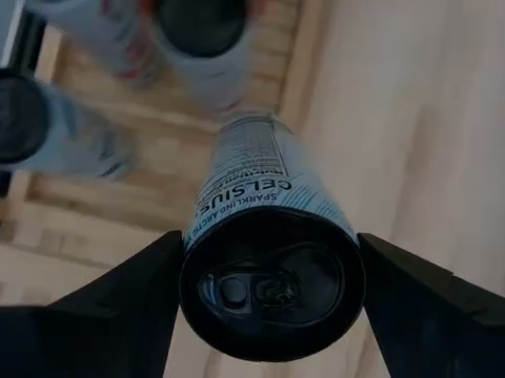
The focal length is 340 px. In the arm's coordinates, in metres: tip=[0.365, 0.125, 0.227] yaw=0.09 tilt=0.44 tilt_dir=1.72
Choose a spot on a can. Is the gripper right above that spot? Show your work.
Can: pixel (273, 276)
Where the gripper would land: (277, 251)
Gap right in the image ≈ -0.003 m
Gap up in the image ≈ -0.006 m
Image right, in the arm's axes = (cos(yaw), sin(yaw)) = (cos(0.09), sin(0.09)) = (0.996, 0.090)
Image up, in the arm's axes = (-sin(yaw), cos(yaw)) = (-0.090, 0.996)
Move = gap right * image right + gap up * image up = -0.003 * (0.996, 0.090) + (-0.006) * (-0.090, 0.996) = (-0.002, -0.006) m
Target = tip + move = (0.365, 0.125) + (-0.002, -0.006) = (0.363, 0.119) m
Length of the move = sqrt((-0.002)^2 + (-0.006)^2) = 0.006 m
Lined up (within 0.02 m)? 0.006 < 0.02, so yes
